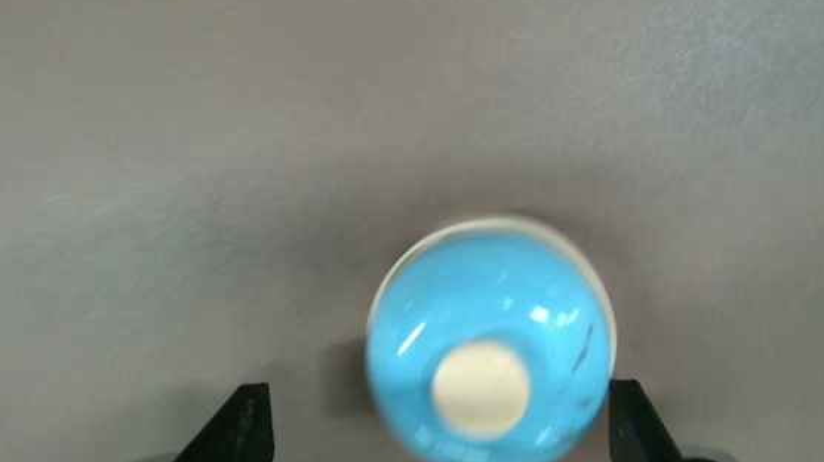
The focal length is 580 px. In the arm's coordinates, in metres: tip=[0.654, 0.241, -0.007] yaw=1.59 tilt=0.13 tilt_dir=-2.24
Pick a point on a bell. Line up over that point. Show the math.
Bell: pixel (489, 370)
Spot straight below the gripper: (439, 391)
Gap right in the image ≈ 0.017 m
Gap up in the image ≈ 0.020 m
Image right, in the arm's axes = (cos(yaw), sin(yaw)) = (cos(1.59), sin(1.59)) = (-0.019, 1.000)
Image up, in the arm's axes = (-sin(yaw), cos(yaw)) = (-1.000, -0.019)
Move = gap right × image right + gap up × image up = 0.017 × (-0.019, 1.000) + 0.020 × (-1.000, -0.019) = (-0.020, 0.017) m
Target = tip + move = (0.654, 0.241) + (-0.020, 0.017) = (0.634, 0.258) m
Length of the move = √((-0.020)² + 0.017²) = 0.026 m
Lined up before the move (within 0.02 m)? 0.026 ≥ 0.02, so no
